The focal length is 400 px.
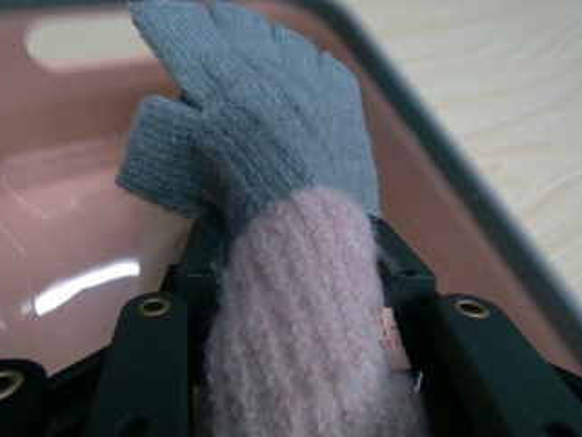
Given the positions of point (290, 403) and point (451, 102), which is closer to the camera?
point (290, 403)

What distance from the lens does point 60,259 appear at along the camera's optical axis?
0.584ft

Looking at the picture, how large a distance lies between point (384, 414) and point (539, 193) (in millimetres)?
305

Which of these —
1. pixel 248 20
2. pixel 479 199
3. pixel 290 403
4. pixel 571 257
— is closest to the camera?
pixel 290 403

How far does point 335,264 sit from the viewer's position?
77mm

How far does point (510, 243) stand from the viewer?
15.0cm

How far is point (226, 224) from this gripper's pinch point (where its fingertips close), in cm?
2.6

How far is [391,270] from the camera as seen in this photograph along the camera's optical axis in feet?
0.275

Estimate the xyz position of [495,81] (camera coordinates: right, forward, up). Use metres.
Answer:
(0.181, 0.371, 0.123)

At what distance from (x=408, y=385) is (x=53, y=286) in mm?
165

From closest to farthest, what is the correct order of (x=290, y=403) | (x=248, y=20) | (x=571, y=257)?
(x=290, y=403) → (x=248, y=20) → (x=571, y=257)

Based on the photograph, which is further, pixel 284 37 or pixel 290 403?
pixel 284 37

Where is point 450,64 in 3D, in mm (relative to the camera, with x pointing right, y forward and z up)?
(139, 362, 136)

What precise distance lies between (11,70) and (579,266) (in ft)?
1.151

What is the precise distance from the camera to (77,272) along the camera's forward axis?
178 mm

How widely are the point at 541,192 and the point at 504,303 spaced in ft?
0.644

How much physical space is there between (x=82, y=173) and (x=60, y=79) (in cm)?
5.2

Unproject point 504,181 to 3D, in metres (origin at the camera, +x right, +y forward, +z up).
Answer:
(0.156, 0.307, 0.028)

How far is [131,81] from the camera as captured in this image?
7.35 inches

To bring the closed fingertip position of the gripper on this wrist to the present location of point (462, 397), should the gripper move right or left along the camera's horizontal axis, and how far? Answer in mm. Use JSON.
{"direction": "right", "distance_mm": 27}

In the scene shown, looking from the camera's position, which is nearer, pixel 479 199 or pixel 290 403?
pixel 290 403

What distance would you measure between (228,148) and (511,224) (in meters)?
0.112

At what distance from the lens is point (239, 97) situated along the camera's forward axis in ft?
0.318

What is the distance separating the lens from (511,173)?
31.3 centimetres

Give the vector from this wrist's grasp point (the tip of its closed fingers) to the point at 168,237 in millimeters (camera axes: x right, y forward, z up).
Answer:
(-63, 86, -2)

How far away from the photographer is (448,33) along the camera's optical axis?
38.6 centimetres

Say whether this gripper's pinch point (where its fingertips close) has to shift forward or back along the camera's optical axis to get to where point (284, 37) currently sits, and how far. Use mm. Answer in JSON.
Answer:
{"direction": "forward", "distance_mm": 23}
